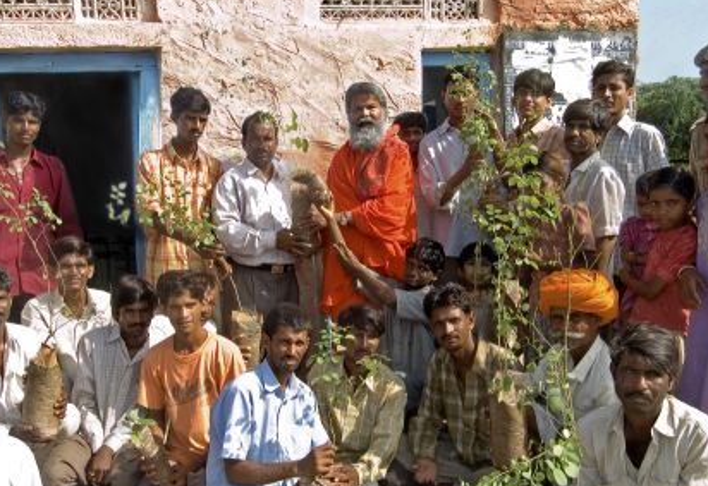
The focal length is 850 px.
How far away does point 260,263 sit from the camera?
4.98m

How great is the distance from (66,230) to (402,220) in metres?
2.06

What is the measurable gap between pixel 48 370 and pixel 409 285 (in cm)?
197

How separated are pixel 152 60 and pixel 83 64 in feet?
1.50

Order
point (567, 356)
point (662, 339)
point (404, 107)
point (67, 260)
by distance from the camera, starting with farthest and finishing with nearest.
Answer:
point (404, 107) > point (67, 260) > point (567, 356) > point (662, 339)

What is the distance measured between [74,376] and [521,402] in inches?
93.7

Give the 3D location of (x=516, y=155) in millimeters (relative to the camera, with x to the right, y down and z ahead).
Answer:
(744, -400, 3936)

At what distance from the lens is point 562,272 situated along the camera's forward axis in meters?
3.91

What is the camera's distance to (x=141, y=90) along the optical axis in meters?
5.86

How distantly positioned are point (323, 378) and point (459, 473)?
35.9 inches

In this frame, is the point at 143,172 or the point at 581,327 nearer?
the point at 581,327

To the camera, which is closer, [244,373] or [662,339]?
[662,339]

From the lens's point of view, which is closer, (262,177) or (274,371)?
(274,371)

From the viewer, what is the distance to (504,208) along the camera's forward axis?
4.26 m

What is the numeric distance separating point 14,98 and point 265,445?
8.36ft

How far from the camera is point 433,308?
406cm

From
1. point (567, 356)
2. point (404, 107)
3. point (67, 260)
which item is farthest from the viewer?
point (404, 107)

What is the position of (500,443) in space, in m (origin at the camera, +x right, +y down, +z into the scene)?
(0.61, 0.83, 3.50)

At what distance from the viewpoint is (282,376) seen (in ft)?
12.4

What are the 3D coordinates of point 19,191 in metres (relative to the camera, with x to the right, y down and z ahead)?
(-1.94, -0.30, 4.96)

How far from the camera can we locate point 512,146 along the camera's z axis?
166 inches

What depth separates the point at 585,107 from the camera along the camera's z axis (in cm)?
459

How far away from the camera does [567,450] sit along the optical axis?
115 inches
